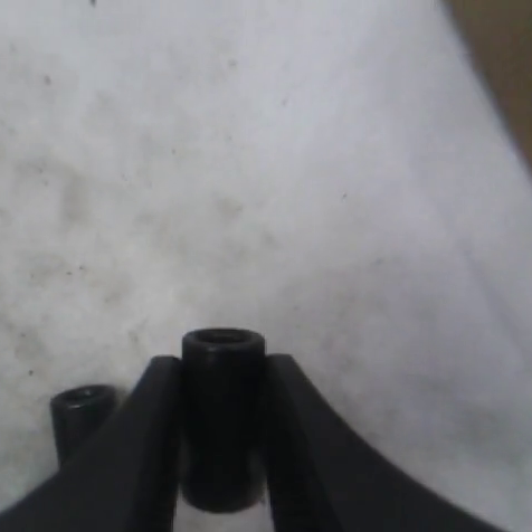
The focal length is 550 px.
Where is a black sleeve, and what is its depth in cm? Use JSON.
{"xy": [224, 425], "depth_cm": 10.5}
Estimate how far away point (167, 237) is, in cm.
16.0
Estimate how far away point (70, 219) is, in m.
0.157
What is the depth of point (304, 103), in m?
0.156
